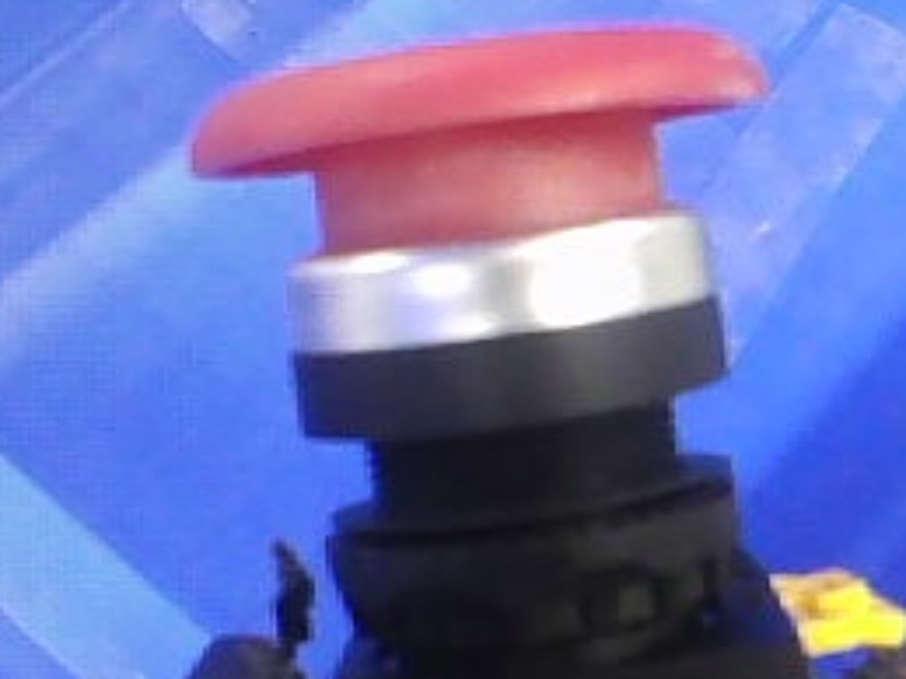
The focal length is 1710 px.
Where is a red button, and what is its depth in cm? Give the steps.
Location: (487, 138)
Opposite edges: (469, 45), (493, 236)
Size in pixels = √((493 − 469)² + (236 − 45)²) = 193 px
Actual size ≈ 1.2 cm
Depth = focal length × actual size ÷ size in pixels = 1710 × 1.2 ÷ 193 = 10.6 cm
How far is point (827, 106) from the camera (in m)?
0.472
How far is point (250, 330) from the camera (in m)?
0.425
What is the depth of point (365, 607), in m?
0.112
